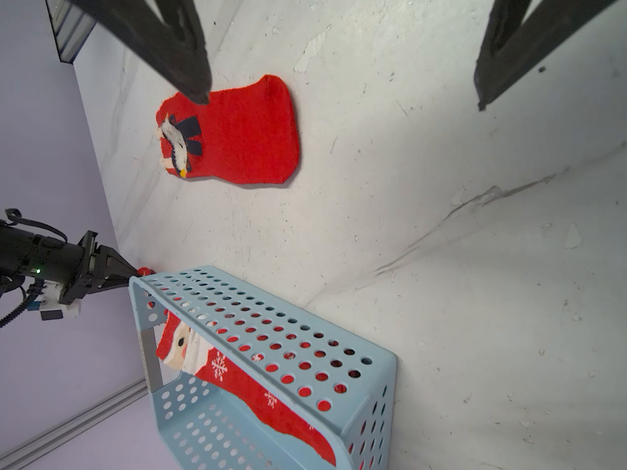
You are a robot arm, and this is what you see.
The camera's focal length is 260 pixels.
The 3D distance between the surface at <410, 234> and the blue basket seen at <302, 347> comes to 11.2 cm.
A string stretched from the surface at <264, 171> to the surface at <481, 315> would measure 20.0 cm.
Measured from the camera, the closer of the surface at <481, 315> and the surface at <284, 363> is the surface at <481, 315>.
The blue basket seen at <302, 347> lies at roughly 20.1 cm from the camera.
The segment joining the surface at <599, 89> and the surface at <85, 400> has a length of 93.7 cm.
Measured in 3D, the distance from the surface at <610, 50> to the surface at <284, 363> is 22.2 cm.
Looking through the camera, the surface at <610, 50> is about 9.7 cm away.
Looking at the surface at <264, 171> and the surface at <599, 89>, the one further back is the surface at <264, 171>.
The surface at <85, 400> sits 65.2 cm from the camera.
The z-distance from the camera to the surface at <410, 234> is 16.9 cm.
